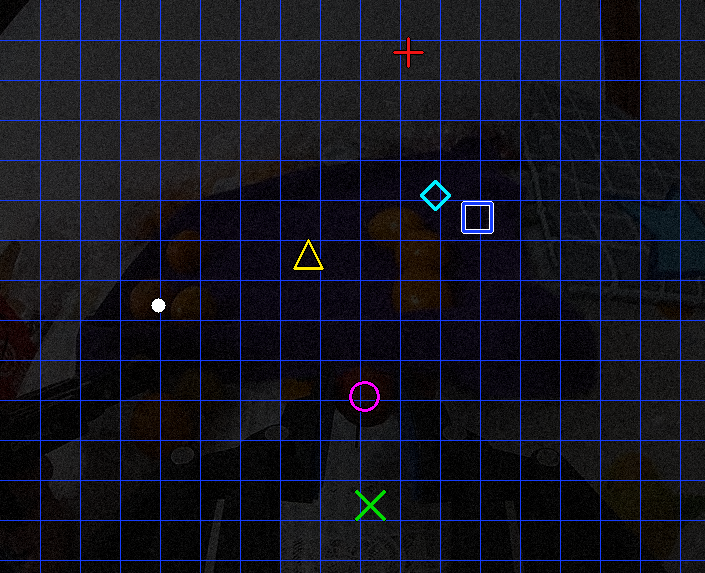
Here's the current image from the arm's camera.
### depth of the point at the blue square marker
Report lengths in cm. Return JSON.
{"value_cm": 19.3}

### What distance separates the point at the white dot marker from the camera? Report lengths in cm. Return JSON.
{"value_cm": 21.8}

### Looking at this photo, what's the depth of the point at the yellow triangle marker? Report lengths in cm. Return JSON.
{"value_cm": 24.5}

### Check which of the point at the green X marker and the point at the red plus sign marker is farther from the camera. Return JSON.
{"value": "point at the red plus sign marker"}

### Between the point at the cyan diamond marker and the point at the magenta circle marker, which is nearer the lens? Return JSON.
{"value": "point at the magenta circle marker"}

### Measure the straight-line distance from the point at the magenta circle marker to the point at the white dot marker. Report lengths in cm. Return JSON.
{"value_cm": 19.9}

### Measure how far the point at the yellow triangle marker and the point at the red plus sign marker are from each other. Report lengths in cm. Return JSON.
{"value_cm": 22.5}

